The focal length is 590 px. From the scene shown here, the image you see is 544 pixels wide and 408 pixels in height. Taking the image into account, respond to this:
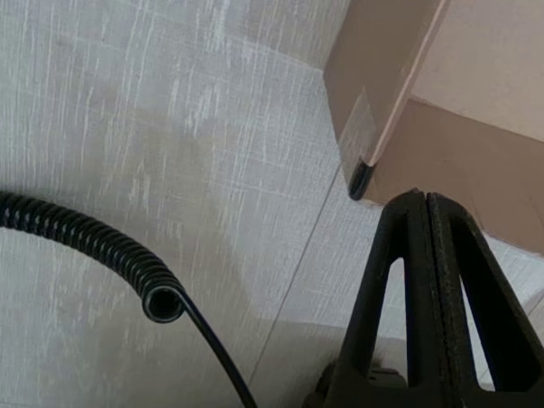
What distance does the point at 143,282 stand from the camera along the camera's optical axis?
12.88 inches

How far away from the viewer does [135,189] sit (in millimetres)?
385

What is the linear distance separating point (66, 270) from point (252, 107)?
17.8 cm

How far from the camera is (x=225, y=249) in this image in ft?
1.359

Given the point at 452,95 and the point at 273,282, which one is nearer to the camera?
the point at 452,95

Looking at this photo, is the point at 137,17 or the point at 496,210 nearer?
the point at 496,210

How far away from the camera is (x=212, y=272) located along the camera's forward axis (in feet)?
1.399

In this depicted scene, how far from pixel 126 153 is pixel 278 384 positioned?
0.241 m

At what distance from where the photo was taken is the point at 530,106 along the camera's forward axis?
0.345 metres

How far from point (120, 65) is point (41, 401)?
1.018 feet

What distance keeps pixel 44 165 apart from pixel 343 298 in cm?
21.8

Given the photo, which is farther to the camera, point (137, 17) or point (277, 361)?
point (277, 361)

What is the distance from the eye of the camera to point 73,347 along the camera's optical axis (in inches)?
18.56

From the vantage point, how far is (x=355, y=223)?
0.402 m

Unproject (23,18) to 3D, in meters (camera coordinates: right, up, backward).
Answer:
(-0.122, 0.092, -0.324)

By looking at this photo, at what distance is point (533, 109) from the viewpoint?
0.347 metres

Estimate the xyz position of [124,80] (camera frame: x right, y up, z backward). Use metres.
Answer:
(-0.078, 0.067, -0.342)

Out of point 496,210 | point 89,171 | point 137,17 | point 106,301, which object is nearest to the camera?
point 496,210

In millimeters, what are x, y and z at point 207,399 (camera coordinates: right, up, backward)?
(-54, -168, -510)

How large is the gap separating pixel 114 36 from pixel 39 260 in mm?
171

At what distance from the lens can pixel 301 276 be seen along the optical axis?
42.9cm

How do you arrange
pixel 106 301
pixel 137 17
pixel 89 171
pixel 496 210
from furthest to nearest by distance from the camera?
pixel 106 301
pixel 89 171
pixel 137 17
pixel 496 210

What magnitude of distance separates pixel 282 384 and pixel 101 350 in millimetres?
146
